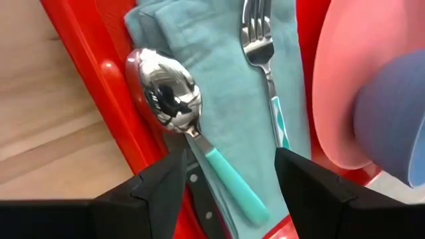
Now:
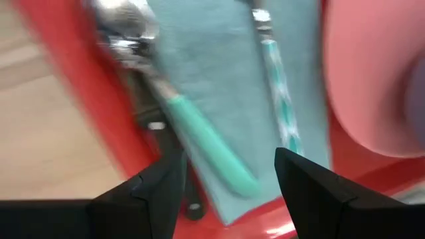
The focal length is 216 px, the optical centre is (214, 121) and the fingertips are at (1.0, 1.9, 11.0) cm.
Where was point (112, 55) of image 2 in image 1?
[159, 118]
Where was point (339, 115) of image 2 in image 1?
[318, 139]
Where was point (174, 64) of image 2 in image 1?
[209, 122]
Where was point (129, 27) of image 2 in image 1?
[172, 90]
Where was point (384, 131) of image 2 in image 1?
[343, 149]
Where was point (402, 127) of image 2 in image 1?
[352, 144]
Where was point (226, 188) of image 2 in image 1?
[245, 219]
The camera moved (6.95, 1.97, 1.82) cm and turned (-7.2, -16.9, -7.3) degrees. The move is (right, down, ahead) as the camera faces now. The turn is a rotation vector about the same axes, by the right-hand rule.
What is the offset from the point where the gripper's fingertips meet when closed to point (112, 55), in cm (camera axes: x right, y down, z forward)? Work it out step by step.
Same point in image 1: (159, 118)
Lens distortion: small
With the camera's turn undone = (159, 118) rotated by (7.2, 16.9, 7.3) degrees = (226, 88)
Parallax in x = 226 - 112 = 114 px
Pixels from centre = 226 - 214 = 12 px
Depth = (focal length * move right - pixels from centre * move ahead) / parallax = (216 * 6.95 - 12 * 1.82) / 114 = (1501.2 - 21.84) / 114 = 1479.36 / 114 = 13.0 cm
Right of the camera = (x - centre x) * depth / focal length = (112 - 214) * 13.0 / 216 = -6.1 cm
Down from the camera = (y - centre y) * depth / focal length = (55 - 121) * 13.0 / 216 = -4.0 cm
Offset = (right, down, depth) - fingertips = (-6.1, -4.0, 13.0) - (1.0, 1.9, 11.0) = (-7.1, -5.9, 2.0) cm
Between the fingers? no
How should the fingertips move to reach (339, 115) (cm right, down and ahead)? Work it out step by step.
Same point in image 1: (318, 139)
Lens distortion: small
With the camera's turn undone = (318, 139) rotated by (7.2, 16.9, 7.3) degrees = (409, 133)
Parallax in x = 409 - 339 = 70 px
Pixels from centre = 409 - 214 = 195 px
Depth = (focal length * move right - pixels from centre * move ahead) / parallax = (216 * 6.95 - 195 * 1.82) / 70 = (1501.2 - 354.9) / 70 = 1146.3 / 70 = 16.4 cm
Right of the camera ~ 9.7 cm
Down from the camera ~ -0.4 cm
Offset = (right, down, depth) - fingertips = (9.7, -0.4, 16.4) - (1.0, 1.9, 11.0) = (8.7, -2.3, 5.4) cm
Between the fingers? no
